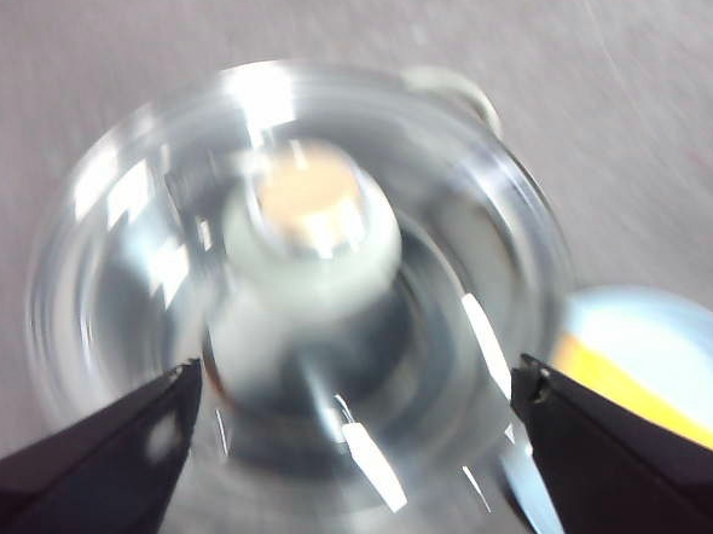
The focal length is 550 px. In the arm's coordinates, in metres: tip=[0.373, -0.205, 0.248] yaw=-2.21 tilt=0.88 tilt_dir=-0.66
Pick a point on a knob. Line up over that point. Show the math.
Knob: pixel (307, 232)
Where the gripper would land: (355, 470)
Offset right in the image: about -0.018 m
Offset up in the image: about 0.063 m
Image right, in the arm's axes = (cos(yaw), sin(yaw)) = (cos(-2.21), sin(-2.21)) = (-0.597, -0.803)
Image up, in the arm's axes = (-sin(yaw), cos(yaw)) = (0.803, -0.597)
Move = offset right * image right + offset up * image up = -0.018 * (-0.597, -0.803) + 0.063 * (0.803, -0.597) = (0.061, -0.023) m
New position = tip + move = (0.373, -0.205) + (0.061, -0.023) = (0.434, -0.228) m
Length of the move = sqrt(0.061^2 + (-0.023)^2) = 0.065 m
Lined up before moving (within 0.02 m)? 0.065 >= 0.02, so no
